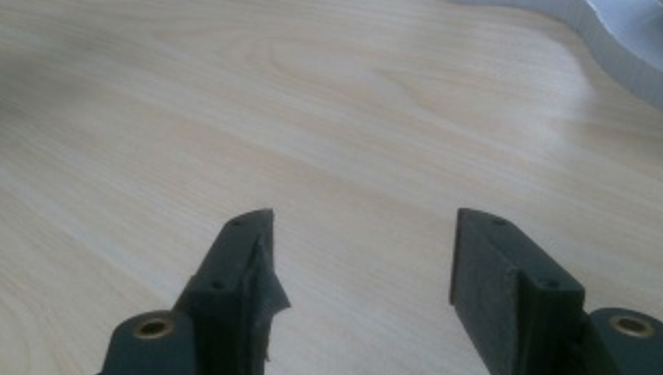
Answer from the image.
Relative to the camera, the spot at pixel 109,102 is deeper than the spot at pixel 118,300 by 93 mm.
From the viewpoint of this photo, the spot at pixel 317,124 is 226 mm away.
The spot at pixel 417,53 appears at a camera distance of 250 mm.
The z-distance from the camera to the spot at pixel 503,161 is 191 mm.
